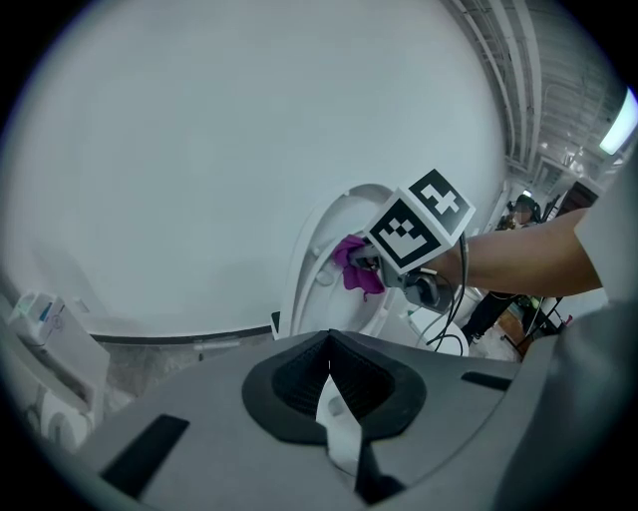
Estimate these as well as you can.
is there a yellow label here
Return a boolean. false
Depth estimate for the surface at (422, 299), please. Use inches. 7.2 inches
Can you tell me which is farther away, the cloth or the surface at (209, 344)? the surface at (209, 344)
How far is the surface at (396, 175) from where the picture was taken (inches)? 28.0 inches
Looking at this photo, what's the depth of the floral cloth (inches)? no floral cloth in view
